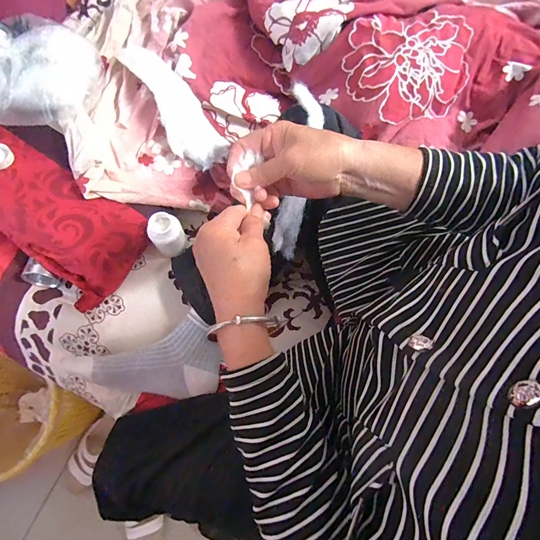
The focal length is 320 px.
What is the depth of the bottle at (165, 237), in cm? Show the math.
Endpoints: (152, 214), (181, 252)
Actual size ≈ 8.0 cm
Size in pixels = √((181 - 152)² + (252 - 214)²) = 48 px
Distance = focal length · actual size / size in pixels = 320 · 8.0 / 48 = 53.3 cm
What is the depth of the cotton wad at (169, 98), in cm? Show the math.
Endpoints: (128, 46), (213, 164)
Actual size ≈ 24.4 cm
Size in pixels = √((213 - 128)² + (164 - 46)²) = 145 px
Distance = focal length · actual size / size in pixels = 320 · 24.4 / 145 = 53.8 cm
